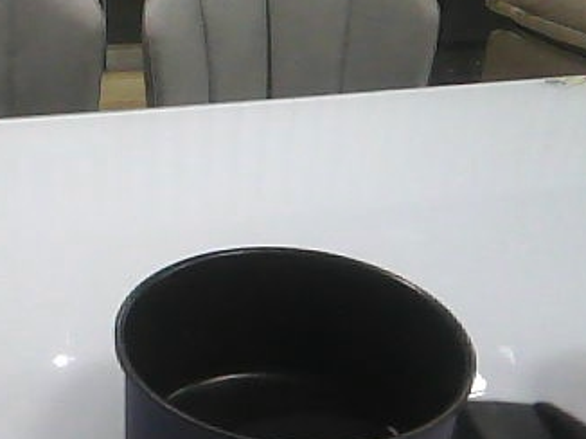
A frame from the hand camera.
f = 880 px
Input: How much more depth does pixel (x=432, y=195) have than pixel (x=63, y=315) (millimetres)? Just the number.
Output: 231
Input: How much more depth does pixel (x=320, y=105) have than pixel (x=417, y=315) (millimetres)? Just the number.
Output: 533
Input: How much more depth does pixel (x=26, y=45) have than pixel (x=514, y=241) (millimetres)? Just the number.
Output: 532
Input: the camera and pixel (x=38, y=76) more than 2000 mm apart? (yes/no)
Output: No
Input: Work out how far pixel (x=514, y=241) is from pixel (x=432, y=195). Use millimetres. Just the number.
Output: 96
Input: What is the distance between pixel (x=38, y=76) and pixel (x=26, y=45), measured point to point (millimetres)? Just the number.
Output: 47
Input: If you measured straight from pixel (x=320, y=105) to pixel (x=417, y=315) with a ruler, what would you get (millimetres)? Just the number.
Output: 562
